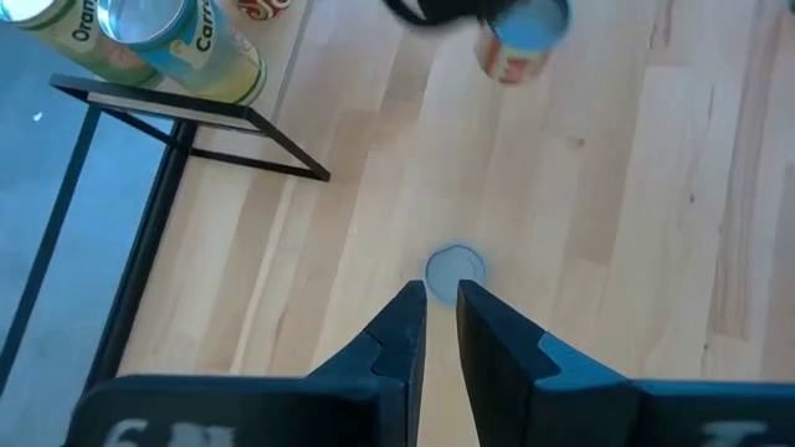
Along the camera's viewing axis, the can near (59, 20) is 285 millimetres out.
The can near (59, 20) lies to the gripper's left.
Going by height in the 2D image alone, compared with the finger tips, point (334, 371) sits lower.
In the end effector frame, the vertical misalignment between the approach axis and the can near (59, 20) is 98 millimetres up.
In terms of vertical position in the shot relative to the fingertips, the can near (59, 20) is further up.
